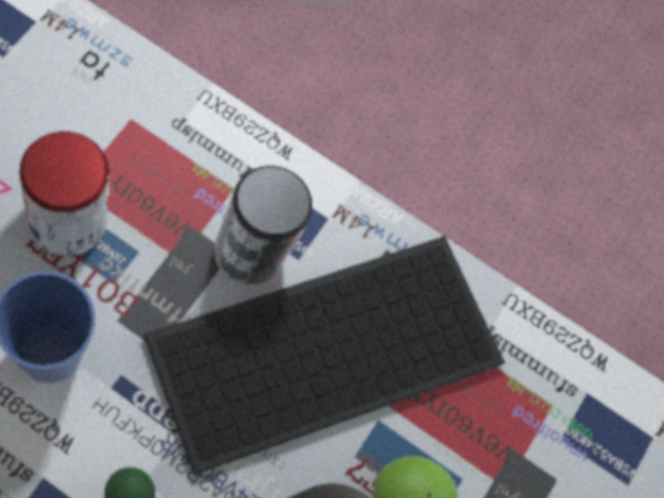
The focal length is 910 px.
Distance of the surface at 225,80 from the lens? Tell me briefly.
Around 74.2 in.

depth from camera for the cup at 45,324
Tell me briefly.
About 30.3 in from the camera.

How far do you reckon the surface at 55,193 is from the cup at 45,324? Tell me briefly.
About 5.2 in.

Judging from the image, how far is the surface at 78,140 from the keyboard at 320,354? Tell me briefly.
roughly 11.1 in

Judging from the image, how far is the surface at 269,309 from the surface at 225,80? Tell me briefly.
I get 45.4 in.

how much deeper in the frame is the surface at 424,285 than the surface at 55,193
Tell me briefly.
Just about 6.1 in.

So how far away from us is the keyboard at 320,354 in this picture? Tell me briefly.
Estimated at 32.2 in.

